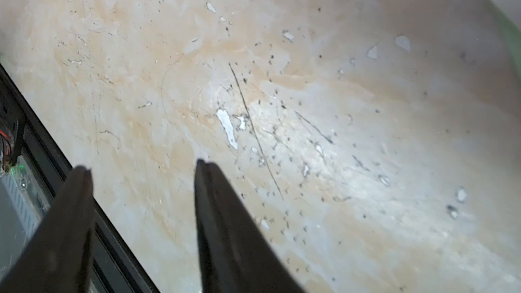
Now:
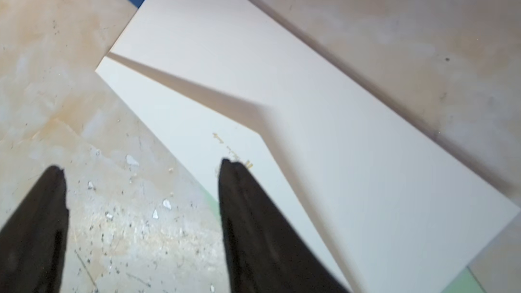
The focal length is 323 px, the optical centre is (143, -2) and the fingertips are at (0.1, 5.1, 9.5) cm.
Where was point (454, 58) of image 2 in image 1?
out of view
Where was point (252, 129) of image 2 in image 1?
out of view
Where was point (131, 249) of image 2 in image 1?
[312, 87]
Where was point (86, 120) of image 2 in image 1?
out of view
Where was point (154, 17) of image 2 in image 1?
out of view
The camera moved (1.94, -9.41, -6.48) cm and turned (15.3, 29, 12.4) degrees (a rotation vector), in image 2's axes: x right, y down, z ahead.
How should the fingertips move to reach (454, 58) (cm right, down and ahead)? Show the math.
Same point in image 1: out of view, so can't triangulate
Depth by eye ≈ 18.5 cm
Right of the camera ≈ 17.9 cm
Down from the camera ≈ 3.2 cm
Offset = (right, down, depth) - fingertips = (17.9, 3.2, 18.5) - (0.1, 5.1, 9.5) = (17.8, -1.9, 9.0) cm
Between the fingers? no
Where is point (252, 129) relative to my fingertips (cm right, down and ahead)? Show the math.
Same point in image 1: out of view, so can't triangulate
Depth by eye ≈ 21.6 cm
Right of the camera ≈ 7.3 cm
Down from the camera ≈ 8.2 cm
Offset = (right, down, depth) - fingertips = (7.3, 8.2, 21.6) - (0.1, 5.1, 9.5) = (7.2, 3.1, 12.1) cm
Between the fingers? no
